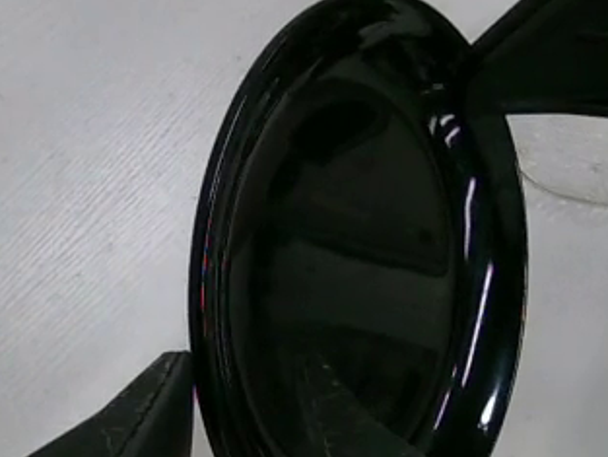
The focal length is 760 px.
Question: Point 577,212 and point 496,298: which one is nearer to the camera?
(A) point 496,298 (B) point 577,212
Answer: (A) point 496,298

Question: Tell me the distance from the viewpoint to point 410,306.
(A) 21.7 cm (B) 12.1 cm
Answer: (A) 21.7 cm

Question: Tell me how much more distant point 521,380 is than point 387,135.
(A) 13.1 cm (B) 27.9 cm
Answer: (B) 27.9 cm

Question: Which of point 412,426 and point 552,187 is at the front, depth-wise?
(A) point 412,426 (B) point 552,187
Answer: (A) point 412,426

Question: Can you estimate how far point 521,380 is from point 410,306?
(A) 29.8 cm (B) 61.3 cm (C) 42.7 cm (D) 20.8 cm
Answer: (A) 29.8 cm

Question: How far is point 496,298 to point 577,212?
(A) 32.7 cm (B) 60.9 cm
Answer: (A) 32.7 cm

